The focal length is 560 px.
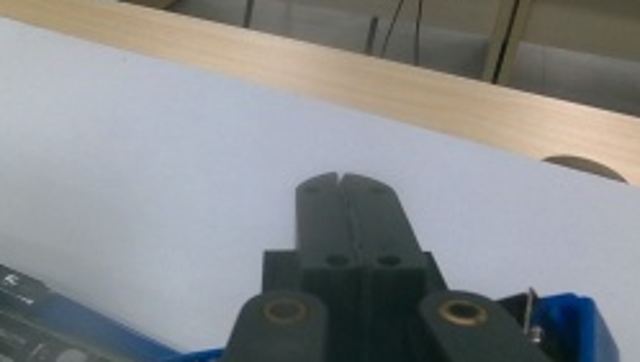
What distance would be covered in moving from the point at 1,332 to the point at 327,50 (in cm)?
29.2

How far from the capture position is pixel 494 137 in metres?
0.32

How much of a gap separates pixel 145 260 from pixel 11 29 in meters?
0.23

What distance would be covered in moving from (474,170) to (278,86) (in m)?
0.15

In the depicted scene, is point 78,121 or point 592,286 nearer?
point 592,286

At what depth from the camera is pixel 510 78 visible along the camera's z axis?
1.39 metres

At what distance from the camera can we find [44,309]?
172mm

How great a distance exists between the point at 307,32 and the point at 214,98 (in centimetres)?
129.5

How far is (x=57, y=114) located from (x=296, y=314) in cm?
25.5

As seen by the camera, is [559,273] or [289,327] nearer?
[289,327]

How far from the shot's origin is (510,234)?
0.23 meters

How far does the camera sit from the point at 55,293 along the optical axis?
179 mm

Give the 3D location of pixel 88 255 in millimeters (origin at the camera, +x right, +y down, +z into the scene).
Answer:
(-89, 29, 209)

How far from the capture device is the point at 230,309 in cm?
19.4

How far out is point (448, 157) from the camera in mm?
267

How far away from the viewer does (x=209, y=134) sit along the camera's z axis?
274 mm

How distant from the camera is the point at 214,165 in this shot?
25.5cm

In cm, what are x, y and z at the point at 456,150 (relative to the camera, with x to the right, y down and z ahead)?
(6.5, -1.5, 27.2)

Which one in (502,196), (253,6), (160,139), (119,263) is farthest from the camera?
(253,6)

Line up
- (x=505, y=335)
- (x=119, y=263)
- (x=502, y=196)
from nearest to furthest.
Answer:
1. (x=505, y=335)
2. (x=119, y=263)
3. (x=502, y=196)

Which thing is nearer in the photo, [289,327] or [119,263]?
[289,327]

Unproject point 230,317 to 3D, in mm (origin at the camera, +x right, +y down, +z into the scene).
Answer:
(-31, 47, 192)
